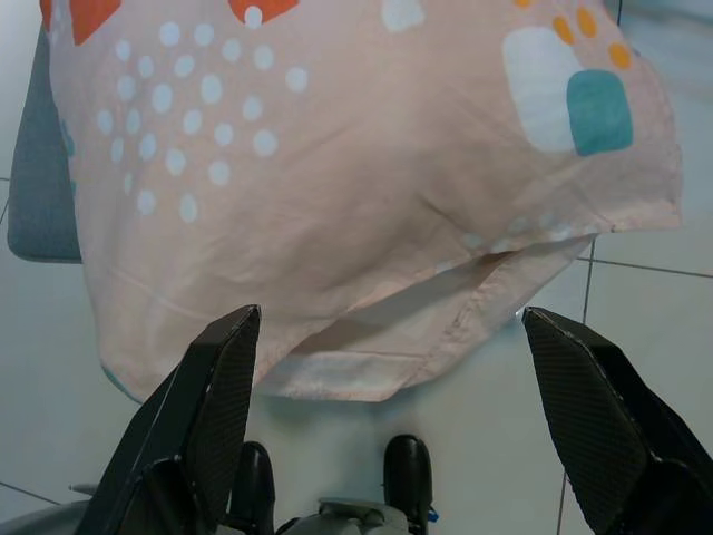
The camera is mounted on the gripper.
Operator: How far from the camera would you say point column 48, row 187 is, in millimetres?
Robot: The depth is 497 mm.
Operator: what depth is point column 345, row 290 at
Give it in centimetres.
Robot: Roughly 29.9 cm.
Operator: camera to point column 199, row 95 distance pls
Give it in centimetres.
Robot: I'd estimate 26.7 cm.
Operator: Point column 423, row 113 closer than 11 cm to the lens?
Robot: Nope
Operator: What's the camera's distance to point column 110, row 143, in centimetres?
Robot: I'd say 29.1 cm.
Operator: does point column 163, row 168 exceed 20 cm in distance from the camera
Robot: Yep
